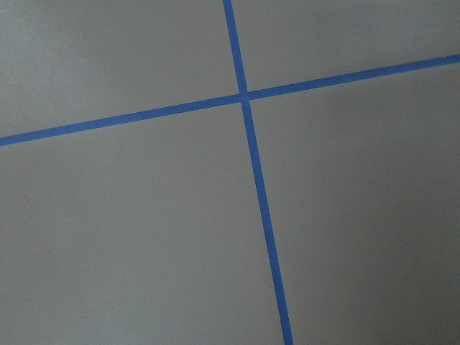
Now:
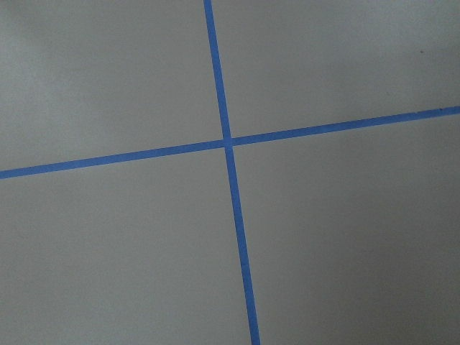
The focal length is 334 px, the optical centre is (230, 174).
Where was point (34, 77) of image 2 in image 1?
[31, 33]
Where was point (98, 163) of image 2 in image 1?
[107, 124]
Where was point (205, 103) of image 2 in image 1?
[219, 55]
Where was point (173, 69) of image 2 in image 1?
[182, 18]
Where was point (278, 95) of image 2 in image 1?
[297, 44]
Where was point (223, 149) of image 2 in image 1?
[239, 104]
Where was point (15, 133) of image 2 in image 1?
[16, 95]
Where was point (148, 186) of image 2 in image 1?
[161, 146]
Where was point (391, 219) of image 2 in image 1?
[419, 172]
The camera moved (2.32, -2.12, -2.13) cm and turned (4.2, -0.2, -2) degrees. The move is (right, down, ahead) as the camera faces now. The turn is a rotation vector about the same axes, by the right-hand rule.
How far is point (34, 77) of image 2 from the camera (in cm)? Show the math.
In image 1: (31, 33)
Lens distortion: small
With the camera's turn undone = (31, 33) rotated by (-4.2, 0.2, 2) degrees = (43, 55)
Parallax in y = 55 - 77 = -22 px
Pixels from centre = 55 - 174 = -119 px
Depth = (focal length · move down - pixels from centre · move ahead) / parallax = (334 · (-2.12) - (-119) · (-2.13)) / (-22) = (-708.08 - 253.47) / (-22) = -961.55 / (-22) = 43.7 cm
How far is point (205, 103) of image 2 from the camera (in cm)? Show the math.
In image 1: (219, 55)
Lens distortion: small
With the camera's turn undone = (219, 55) rotated by (-4.2, 0.2, 2) degrees = (224, 82)
Parallax in y = 82 - 103 = -21 px
Pixels from centre = 82 - 174 = -92 px
Depth = (focal length · move down - pixels from centre · move ahead) / parallax = (334 · (-2.12) - (-92) · (-2.13)) / (-21) = (-708.08 - 195.96) / (-21) = -904.04 / (-21) = 43.0 cm
